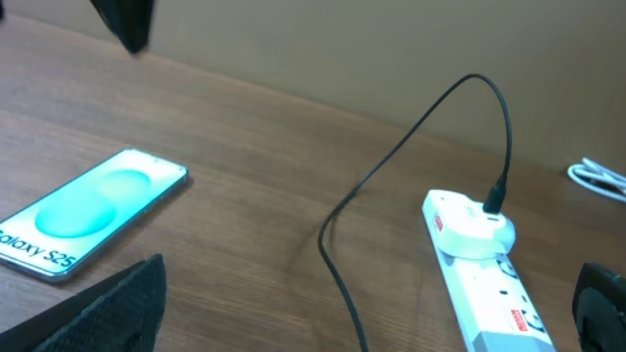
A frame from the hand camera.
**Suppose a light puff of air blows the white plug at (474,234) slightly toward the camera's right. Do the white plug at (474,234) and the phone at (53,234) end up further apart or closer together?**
further apart

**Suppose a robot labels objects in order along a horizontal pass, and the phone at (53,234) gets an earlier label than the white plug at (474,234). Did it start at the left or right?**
left

